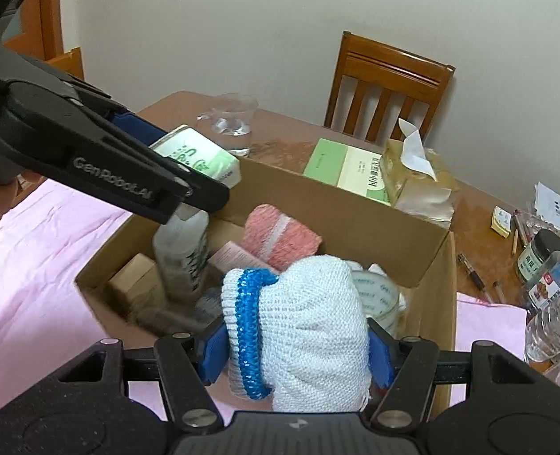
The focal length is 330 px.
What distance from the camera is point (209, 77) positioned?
1.300 meters

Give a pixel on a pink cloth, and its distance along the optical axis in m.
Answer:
[280, 239], 0.360 m

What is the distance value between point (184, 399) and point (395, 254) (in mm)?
328

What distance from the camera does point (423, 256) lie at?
1.113 feet

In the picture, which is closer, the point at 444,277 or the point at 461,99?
the point at 444,277

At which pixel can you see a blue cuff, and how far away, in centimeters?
[249,334], 11.1 centimeters

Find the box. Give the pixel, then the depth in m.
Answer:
(340, 212), 0.349 m

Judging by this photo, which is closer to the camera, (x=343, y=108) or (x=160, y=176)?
(x=160, y=176)

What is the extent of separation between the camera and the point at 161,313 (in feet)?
0.876

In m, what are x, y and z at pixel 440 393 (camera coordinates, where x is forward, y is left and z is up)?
(0.183, -0.108, -0.111)

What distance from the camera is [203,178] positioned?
15.0cm

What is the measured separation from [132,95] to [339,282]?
1.802 m

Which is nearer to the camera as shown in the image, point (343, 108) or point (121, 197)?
point (121, 197)

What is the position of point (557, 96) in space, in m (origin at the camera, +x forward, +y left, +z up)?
(0.748, -0.914, 0.460)

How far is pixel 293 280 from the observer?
0.385ft

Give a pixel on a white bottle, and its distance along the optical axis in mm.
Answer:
(183, 252), 288 mm

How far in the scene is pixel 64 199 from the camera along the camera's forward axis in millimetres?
422

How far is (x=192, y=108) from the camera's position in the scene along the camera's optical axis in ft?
2.192

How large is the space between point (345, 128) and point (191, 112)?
63.4 centimetres

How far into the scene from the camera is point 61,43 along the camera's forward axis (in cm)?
136.8

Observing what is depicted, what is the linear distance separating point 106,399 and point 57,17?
2.105 metres
